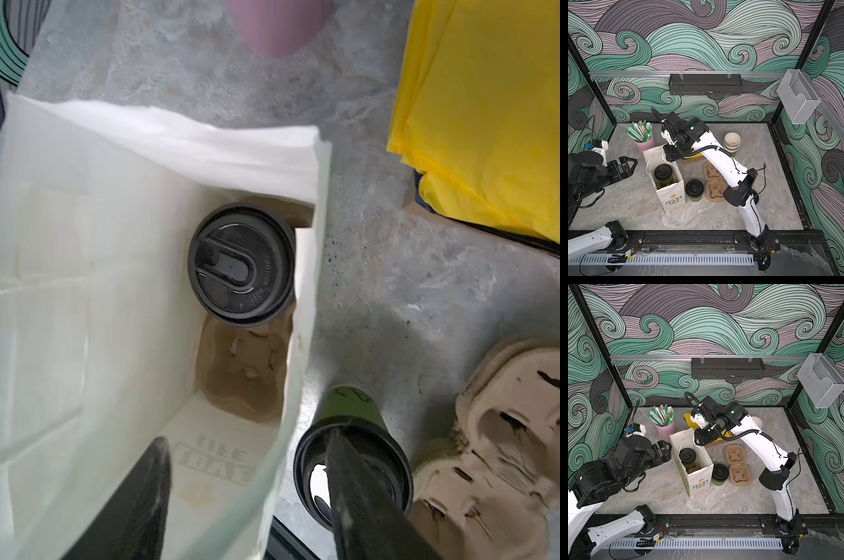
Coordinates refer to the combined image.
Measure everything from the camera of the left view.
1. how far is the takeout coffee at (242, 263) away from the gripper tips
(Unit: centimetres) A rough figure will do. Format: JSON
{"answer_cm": 14}
